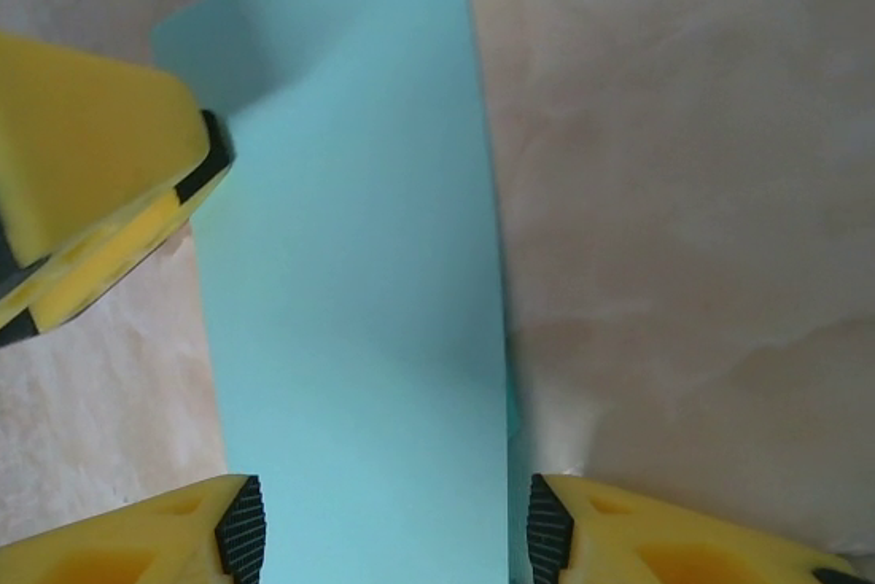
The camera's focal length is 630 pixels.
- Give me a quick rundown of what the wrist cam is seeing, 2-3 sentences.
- A long, pale teal, flat piece of material lies on a beige, marbled surface. Yellow gripper fingers with dark ribbed tips come in from the bottom corners, and a yellow and black object sticks in from the upper left.
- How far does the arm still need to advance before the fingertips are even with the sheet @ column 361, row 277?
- Around 42 millimeters forward.
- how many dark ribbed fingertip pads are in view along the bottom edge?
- Two
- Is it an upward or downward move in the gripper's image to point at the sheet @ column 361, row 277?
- Up, in the camera frame.
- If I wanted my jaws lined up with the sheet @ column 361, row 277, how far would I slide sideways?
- Around 7 millimeters to the left.
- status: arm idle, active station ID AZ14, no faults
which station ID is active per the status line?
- The active station ID is AZ14.
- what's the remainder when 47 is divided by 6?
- The remainder is 5, since 6 times 7 is 42.
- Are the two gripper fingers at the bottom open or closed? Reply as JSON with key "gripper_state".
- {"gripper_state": "open"}
